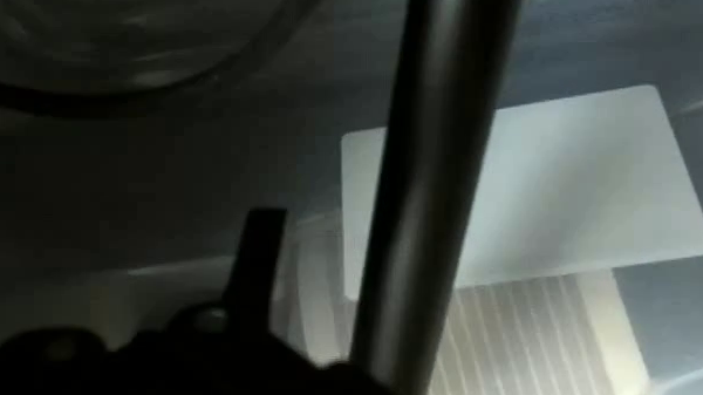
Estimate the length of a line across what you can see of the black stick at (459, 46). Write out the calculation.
True span ≈ 1.7 cm
Endpoints: (403, 33), (506, 58)
Span in pixels = sqrt((506 - 403)^2 + (58 - 33)^2) = 106 px
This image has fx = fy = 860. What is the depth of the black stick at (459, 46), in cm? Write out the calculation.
Distance from the camera = focal length * true span / span in pixels = 860 * 1.7 / 106 = 13.8 cm
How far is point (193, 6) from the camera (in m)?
0.268
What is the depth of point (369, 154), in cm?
25.3
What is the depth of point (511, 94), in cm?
25.5
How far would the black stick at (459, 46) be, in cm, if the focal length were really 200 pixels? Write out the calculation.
Distance from the camera = focal length * true span / span in pixels = 200 * 1.7 / 106 = 3.2 cm
